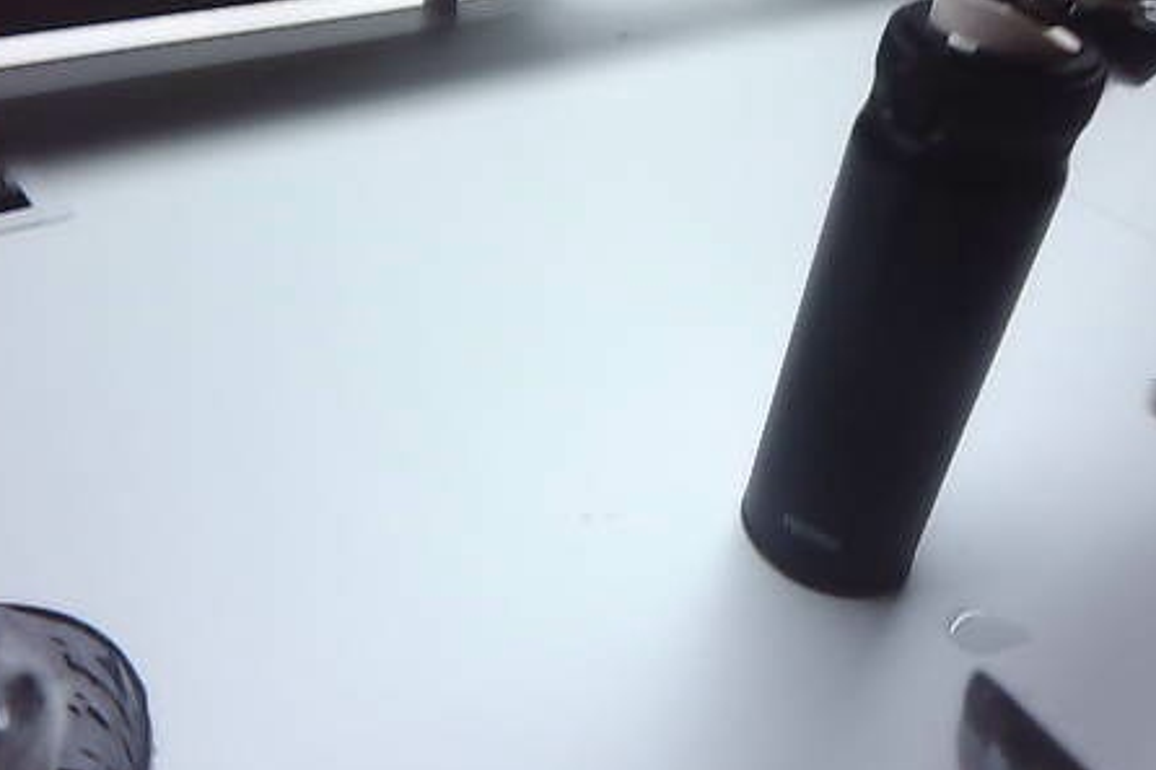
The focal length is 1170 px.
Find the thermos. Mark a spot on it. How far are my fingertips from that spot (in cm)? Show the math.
Where the fingertips would meet: pixel (492, 718), depth ≈ 9.5 cm
Thermos: pixel (911, 325), depth ≈ 36.4 cm
Forward = object depth − fingertip depth = 36.4 − 9.5 = 26.9 cm
Right of the fingertips ≈ 10.3 cm
Down from the fingertips ≈ -1.4 cm
Total distance = √(forward² + right² + down²) = √(26.9² + 10.3² + (-1.4)²) = 28.8 cm
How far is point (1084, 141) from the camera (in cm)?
76.4
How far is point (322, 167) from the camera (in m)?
0.602
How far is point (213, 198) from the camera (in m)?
0.563
